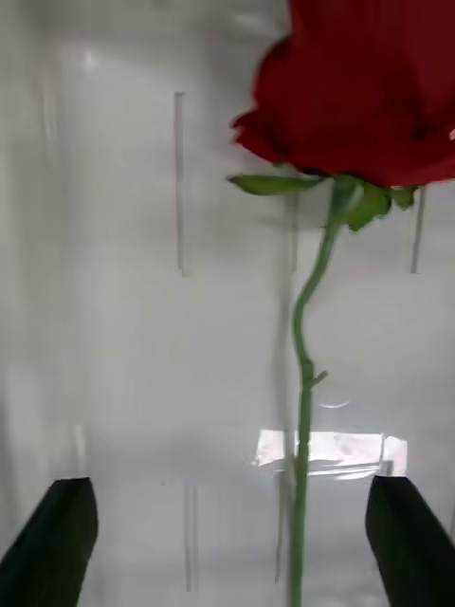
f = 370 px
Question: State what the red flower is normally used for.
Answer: Decoration or giving as a gift.

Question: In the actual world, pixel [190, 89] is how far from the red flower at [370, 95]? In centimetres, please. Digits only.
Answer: 7.6

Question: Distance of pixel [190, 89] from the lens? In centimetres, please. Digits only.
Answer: 14.7

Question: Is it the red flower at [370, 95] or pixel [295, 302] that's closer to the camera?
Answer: red flower at [370, 95]

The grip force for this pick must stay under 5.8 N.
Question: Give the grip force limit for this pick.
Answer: 5.8 N

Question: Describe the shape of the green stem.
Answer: The stem is long and thin, with a bend in its upper part.

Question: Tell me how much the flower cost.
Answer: Can't tell from the photo.

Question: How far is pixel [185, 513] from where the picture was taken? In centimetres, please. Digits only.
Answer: 18.9

